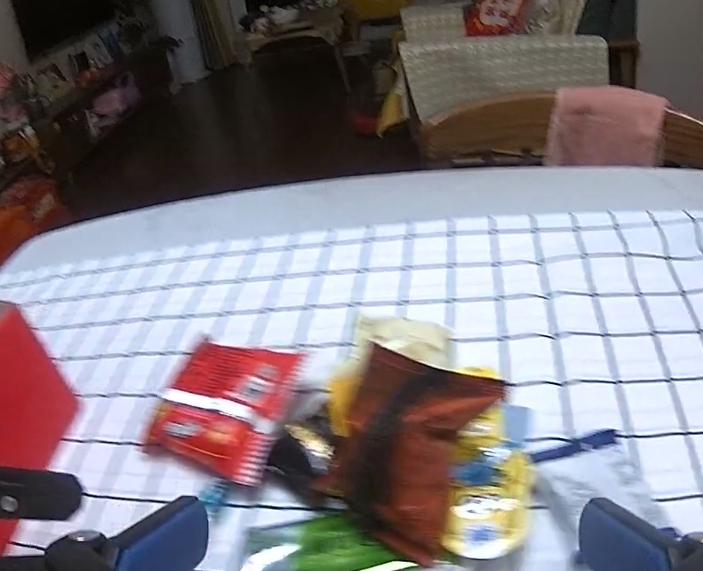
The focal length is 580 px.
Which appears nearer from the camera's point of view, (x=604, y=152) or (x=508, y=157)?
(x=604, y=152)

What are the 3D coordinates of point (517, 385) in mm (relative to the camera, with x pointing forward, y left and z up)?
(363, -108, -64)

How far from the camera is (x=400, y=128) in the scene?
2.110 metres

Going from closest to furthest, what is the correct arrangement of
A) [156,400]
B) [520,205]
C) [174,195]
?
[156,400] → [520,205] → [174,195]

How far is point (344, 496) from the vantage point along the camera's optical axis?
0.889ft

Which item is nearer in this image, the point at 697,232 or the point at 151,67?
the point at 697,232

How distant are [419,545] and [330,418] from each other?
0.099 metres

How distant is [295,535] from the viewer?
0.920ft

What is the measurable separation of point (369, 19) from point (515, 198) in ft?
14.052

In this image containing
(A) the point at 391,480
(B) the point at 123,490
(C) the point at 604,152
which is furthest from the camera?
(C) the point at 604,152

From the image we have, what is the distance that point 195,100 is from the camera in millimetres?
3932

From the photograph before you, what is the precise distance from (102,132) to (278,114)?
3.789 ft

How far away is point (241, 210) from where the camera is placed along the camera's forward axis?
0.642m

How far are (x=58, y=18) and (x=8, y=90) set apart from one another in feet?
2.633

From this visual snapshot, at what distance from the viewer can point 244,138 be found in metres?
2.984

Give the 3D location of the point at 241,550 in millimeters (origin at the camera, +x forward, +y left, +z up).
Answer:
(298, 65, -148)

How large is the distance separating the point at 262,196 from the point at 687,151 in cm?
54.2

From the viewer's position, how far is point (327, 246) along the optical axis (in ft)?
1.780

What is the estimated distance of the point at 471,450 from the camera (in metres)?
0.294

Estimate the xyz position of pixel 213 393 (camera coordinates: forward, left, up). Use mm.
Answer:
(359, 89, -68)

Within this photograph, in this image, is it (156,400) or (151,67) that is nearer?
(156,400)

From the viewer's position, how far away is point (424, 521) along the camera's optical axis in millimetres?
254

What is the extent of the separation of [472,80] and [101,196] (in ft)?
6.376
